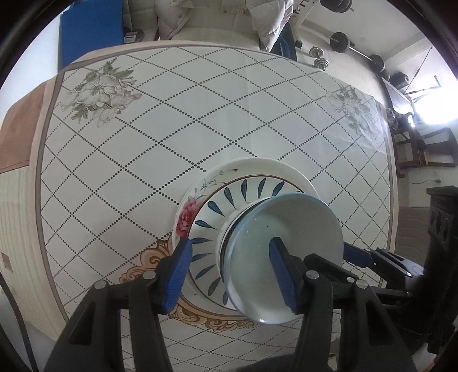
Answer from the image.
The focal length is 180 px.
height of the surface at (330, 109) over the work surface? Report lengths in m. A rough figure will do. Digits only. 0.00
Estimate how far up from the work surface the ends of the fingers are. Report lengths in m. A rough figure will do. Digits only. 0.11
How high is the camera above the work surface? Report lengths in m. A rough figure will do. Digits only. 0.24
